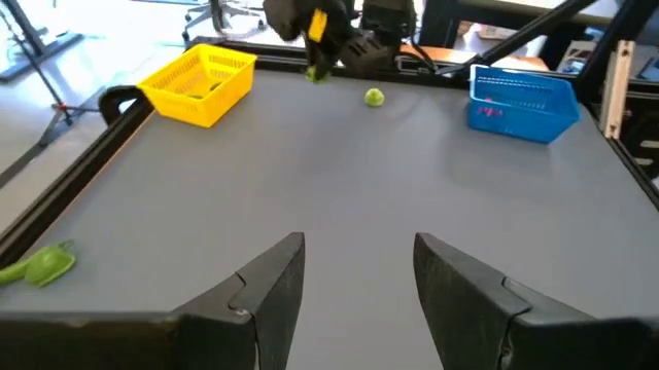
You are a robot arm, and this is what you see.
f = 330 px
Of the surface at x=280, y=16 and the surface at x=235, y=45, the one with the larger depth is the surface at x=235, y=45.
Comparing the surface at x=158, y=200 and the surface at x=204, y=115, the more distant object is the surface at x=204, y=115.
Measured from the camera, the surface at x=644, y=308 is 32.6 centimeters away.
Straight-line distance, the surface at x=644, y=308 to the surface at x=280, y=16: 47.5 centimeters.
The camera depth at the surface at x=522, y=208 is 41.1 centimeters.
The camera sees the surface at x=612, y=263 at a depth of 36.1 centimeters.
